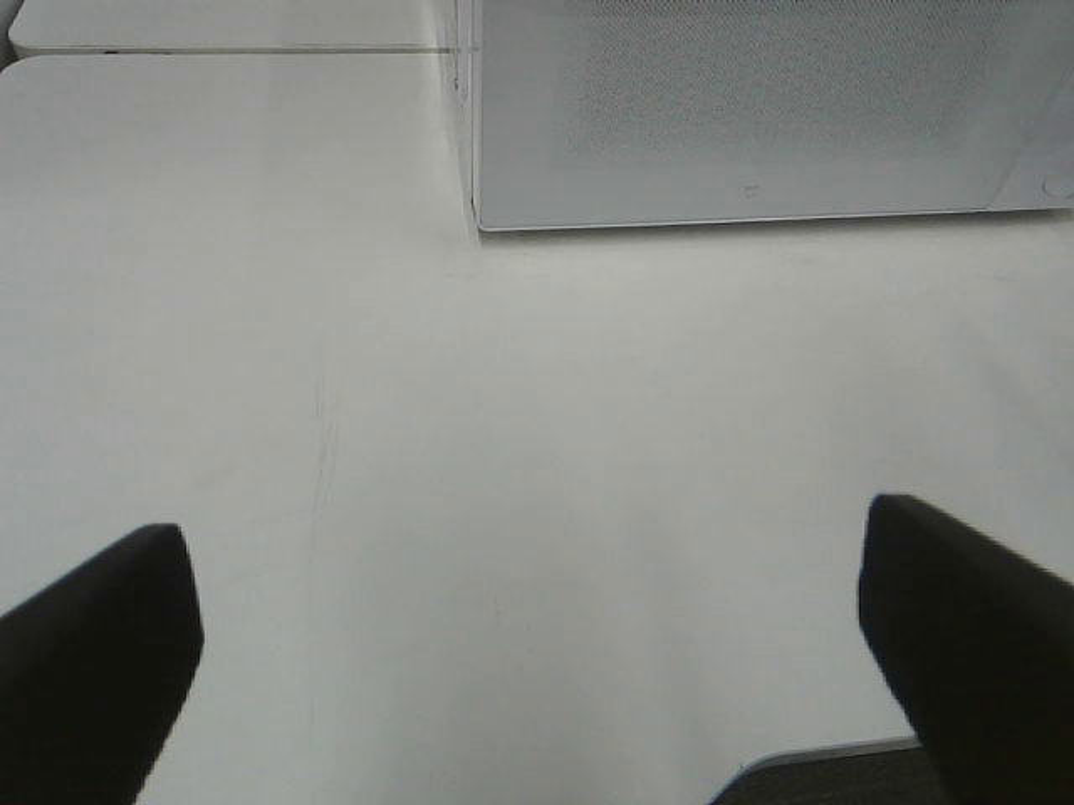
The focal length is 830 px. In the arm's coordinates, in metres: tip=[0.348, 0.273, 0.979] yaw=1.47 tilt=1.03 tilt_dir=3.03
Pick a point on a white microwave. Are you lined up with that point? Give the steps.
White microwave: pixel (616, 113)
Going straight down, the gripper lands: below the picture
Gap right in the picture ~ 0.052 m
Gap up in the picture ~ 0.347 m
Picture right, in the arm's axes = (cos(yaw), sin(yaw)) = (cos(1.47), sin(1.47)) = (0.101, 0.995)
Picture up, in the arm's axes = (-sin(yaw), cos(yaw)) = (-0.995, 0.101)
Move = gap right * picture right + gap up * picture up = 0.052 * (0.101, 0.995) + 0.347 * (-0.995, 0.101) = (-0.340, 0.087) m
New position = tip + move = (0.348, 0.273) + (-0.340, 0.087) = (0.008, 0.360) m
Distance to move = sqrt((-0.340)**2 + 0.087**2) = 0.351 m
Lined up (within 0.02 m)? 0.351 >= 0.02, so no
